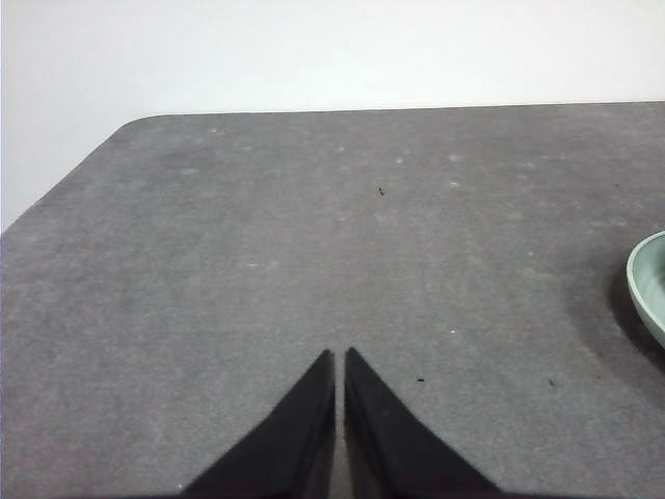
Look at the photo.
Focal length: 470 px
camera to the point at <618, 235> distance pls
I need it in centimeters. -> 39.5
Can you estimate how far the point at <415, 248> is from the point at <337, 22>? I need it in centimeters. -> 40.2
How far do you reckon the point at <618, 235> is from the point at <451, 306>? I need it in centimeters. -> 17.9
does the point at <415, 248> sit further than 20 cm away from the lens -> yes
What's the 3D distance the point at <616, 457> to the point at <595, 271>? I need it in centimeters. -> 16.2
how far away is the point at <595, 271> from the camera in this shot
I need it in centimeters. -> 35.2
